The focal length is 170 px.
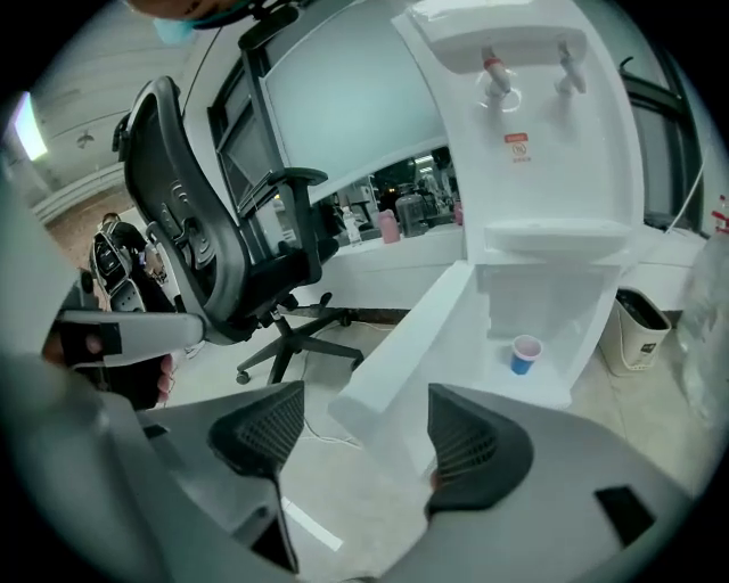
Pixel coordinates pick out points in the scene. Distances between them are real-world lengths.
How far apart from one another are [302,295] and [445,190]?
40.90 inches

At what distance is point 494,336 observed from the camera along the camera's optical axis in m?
0.444

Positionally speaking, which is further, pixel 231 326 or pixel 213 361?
pixel 213 361

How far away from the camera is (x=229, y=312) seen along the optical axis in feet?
1.093

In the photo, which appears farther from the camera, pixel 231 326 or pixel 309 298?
pixel 309 298

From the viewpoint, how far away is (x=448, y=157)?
64.6cm

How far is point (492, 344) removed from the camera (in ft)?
1.414

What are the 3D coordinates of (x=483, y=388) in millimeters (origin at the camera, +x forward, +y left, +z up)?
(347, -293, -227)

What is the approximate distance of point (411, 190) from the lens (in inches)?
25.17

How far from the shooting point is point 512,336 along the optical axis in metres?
0.412

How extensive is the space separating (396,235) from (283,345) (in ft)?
2.151

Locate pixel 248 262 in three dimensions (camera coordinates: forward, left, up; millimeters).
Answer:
(324, 251, 75)

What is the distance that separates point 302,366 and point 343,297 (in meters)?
0.394

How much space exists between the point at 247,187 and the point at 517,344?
7.375 ft

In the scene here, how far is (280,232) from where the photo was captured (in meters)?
1.596

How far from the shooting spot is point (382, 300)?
77.7cm

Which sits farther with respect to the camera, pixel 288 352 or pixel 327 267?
pixel 327 267
